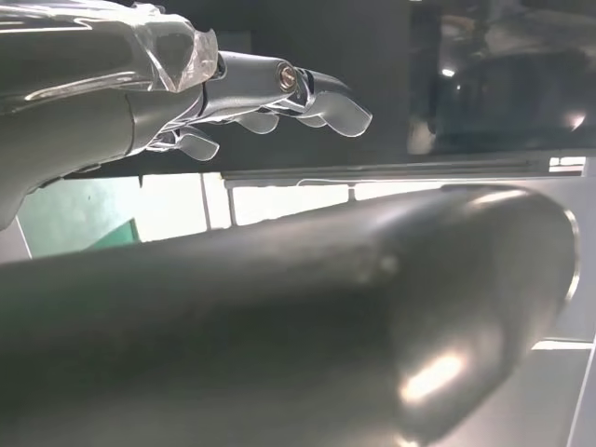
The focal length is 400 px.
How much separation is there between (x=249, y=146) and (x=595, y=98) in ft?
0.675

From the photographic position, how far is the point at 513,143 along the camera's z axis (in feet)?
0.822

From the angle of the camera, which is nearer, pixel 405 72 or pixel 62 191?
pixel 405 72

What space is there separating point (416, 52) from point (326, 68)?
0.174 ft

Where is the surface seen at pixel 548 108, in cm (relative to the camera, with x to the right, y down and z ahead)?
(14.4, -6.6, 24.1)

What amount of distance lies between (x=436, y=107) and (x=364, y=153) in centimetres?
5.0

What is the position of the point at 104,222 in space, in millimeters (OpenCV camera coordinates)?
(-288, -2, 576)

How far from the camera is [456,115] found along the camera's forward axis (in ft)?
0.818

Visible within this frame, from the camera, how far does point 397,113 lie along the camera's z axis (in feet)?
0.833

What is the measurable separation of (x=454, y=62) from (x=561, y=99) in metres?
0.063

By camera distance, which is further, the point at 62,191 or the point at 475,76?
the point at 62,191

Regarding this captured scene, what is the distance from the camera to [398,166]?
26.6 cm

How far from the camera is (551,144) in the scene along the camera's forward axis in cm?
24.9

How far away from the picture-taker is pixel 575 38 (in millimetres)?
227

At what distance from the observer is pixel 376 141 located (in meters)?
0.262

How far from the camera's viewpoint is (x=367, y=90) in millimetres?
252

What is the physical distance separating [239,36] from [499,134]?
0.170 metres

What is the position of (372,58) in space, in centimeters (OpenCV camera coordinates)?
(4.4, -10.0, 24.4)

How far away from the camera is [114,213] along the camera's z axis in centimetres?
60.0

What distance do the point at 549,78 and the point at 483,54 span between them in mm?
39

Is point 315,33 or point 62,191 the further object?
point 62,191
